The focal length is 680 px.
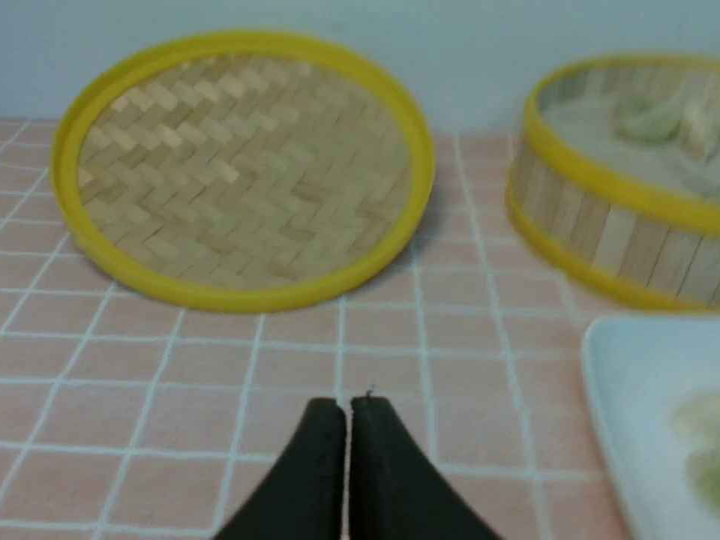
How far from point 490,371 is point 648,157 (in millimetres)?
260

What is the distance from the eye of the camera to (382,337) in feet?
1.285

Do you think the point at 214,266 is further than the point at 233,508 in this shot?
Yes

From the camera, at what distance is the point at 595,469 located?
0.328 metres

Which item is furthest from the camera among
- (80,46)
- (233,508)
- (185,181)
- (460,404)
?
(80,46)

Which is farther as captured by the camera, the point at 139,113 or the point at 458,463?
the point at 139,113

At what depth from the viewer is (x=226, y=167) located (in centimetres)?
49.1

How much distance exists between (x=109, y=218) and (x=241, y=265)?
0.093 m

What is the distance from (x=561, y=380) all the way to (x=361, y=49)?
34.0 centimetres

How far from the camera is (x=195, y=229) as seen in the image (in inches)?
17.57

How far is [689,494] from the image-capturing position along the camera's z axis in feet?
1.028

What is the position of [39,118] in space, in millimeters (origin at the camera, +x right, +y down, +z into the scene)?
(-290, -137, 608)

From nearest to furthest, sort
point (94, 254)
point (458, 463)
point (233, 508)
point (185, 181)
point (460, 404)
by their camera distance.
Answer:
point (233, 508)
point (458, 463)
point (460, 404)
point (94, 254)
point (185, 181)

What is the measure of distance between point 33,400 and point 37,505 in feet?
0.215

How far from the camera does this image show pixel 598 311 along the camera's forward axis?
1.399 ft

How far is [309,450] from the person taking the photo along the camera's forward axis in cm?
9.3

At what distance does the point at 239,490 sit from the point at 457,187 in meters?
0.321

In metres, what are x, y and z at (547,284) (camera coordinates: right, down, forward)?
(0.121, 0.010, 0.446)

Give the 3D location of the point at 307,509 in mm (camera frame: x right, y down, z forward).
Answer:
(-6, 28, 78)

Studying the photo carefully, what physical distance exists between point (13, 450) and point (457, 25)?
455 millimetres

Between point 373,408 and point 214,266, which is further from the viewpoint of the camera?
point 214,266

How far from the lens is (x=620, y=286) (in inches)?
16.81

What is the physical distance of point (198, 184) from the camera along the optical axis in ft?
1.561
